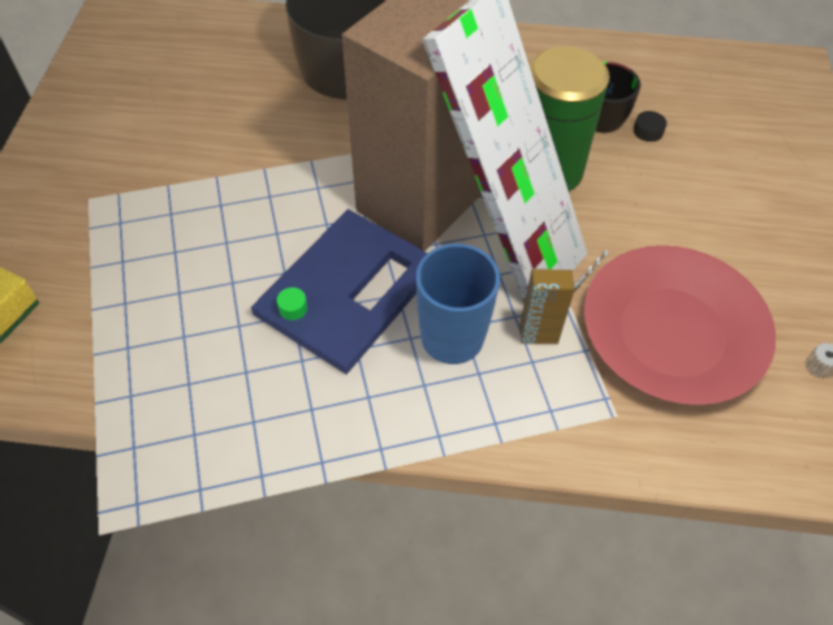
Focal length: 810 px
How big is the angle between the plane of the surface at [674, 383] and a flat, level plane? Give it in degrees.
29 degrees
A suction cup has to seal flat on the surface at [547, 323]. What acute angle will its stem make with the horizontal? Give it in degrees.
0 degrees
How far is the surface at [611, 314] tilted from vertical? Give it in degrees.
61 degrees
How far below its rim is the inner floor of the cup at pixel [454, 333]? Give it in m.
0.080 m
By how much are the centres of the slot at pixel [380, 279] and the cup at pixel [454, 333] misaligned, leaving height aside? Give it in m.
0.078 m
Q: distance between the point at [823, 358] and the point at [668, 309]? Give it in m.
0.123 m
